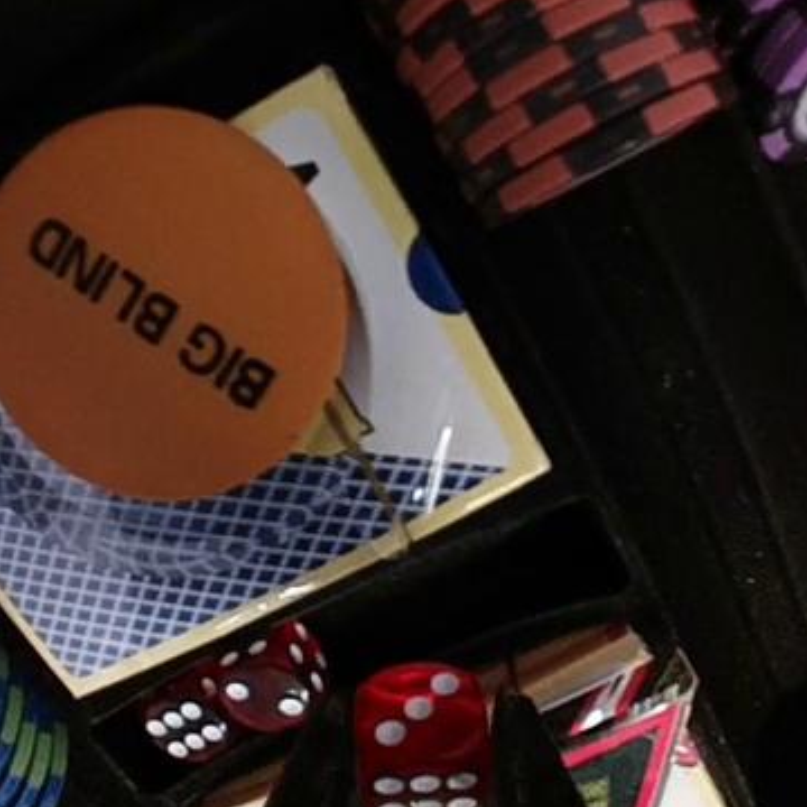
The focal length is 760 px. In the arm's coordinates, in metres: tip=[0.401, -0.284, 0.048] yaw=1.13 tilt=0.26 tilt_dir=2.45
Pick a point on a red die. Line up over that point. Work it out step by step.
Red die: pixel (276, 678)
Where the gripper would land: (413, 624)
Gap right in the picture ~ -0.023 m
Gap up in the picture ~ -0.009 m
Picture right, in the arm's axes = (cos(yaw), sin(yaw)) = (cos(1.13), sin(1.13)) = (0.427, 0.904)
Picture up, in the arm's axes = (-sin(yaw), cos(yaw)) = (-0.904, 0.427)
Move = gap right * picture right + gap up * picture up = -0.023 * (0.427, 0.904) + (-0.009) * (-0.904, 0.427) = (-0.002, -0.025) m
Goal = tip + move = (0.401, -0.284) + (-0.002, -0.025) = (0.399, -0.309) m
Length of the move = sqrt((-0.002)**2 + (-0.025)**2) = 0.025 m
Lined up before the move (within 0.02 m)? 0.025 >= 0.02, so no
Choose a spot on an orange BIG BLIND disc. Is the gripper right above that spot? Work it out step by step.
Orange BIG BLIND disc: pixel (162, 297)
Where the gripper would land: (413, 624)
Gap right in the picture ~ -0.030 m
Gap up in the picture ~ 0.058 m
Picture right, in the arm's axes = (cos(yaw), sin(yaw)) = (cos(1.13), sin(1.13)) = (0.427, 0.904)
Picture up, in the arm's axes = (-sin(yaw), cos(yaw)) = (-0.904, 0.427)
Move = gap right * picture right + gap up * picture up = -0.030 * (0.427, 0.904) + 0.058 * (-0.904, 0.427) = (-0.065, -0.002) m
Goal = tip + move = (0.401, -0.284) + (-0.065, -0.002) = (0.336, -0.286) m
Length of the move = sqrt((-0.065)**2 + (-0.002)**2) = 0.065 m
Lined up (within 0.02 m)? 0.065 >= 0.02, so no
